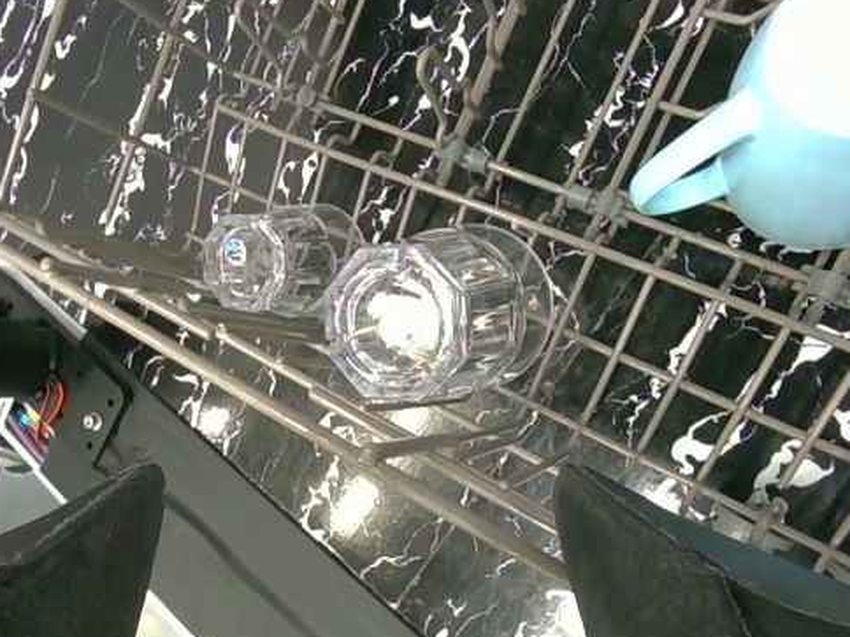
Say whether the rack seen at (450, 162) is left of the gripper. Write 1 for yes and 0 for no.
0
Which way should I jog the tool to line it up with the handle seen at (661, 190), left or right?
right
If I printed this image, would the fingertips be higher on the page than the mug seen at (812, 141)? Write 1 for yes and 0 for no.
0
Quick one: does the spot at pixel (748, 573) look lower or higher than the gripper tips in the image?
lower
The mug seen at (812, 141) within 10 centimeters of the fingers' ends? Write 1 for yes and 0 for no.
0
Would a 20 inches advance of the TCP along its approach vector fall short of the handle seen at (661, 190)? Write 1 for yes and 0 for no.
0
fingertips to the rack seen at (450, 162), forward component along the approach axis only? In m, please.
0.249
